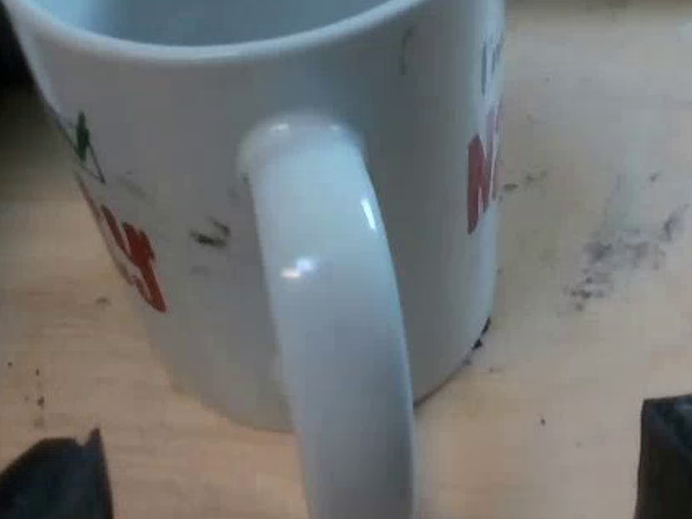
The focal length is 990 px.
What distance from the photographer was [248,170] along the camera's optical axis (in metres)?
0.146

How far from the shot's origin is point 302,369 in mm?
132

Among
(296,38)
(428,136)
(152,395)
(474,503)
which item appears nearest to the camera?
(296,38)

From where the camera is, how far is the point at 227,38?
0.696ft

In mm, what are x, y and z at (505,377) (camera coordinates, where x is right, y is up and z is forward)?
(34, -25, 210)

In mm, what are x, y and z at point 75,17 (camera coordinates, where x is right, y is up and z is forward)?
(-47, 42, 176)

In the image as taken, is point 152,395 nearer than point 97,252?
Yes

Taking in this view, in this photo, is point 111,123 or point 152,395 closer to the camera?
point 111,123

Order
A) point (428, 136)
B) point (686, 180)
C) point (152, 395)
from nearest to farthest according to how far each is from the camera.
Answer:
point (428, 136) < point (152, 395) < point (686, 180)

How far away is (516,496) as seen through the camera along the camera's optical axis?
0.192 metres

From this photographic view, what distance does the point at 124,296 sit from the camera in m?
0.235

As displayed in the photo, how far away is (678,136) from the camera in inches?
10.02

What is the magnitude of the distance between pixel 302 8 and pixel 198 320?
7.2 centimetres

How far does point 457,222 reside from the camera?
0.587ft

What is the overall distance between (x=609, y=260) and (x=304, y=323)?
0.120 m

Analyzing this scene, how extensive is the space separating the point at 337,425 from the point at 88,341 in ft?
0.357

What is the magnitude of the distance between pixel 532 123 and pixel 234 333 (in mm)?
117

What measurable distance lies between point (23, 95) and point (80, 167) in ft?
0.447

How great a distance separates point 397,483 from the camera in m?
0.143

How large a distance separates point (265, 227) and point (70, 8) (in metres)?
0.066

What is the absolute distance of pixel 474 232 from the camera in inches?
7.34

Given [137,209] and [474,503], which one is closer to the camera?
[137,209]

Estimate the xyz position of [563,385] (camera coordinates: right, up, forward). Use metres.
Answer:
(0.045, -0.026, 0.207)
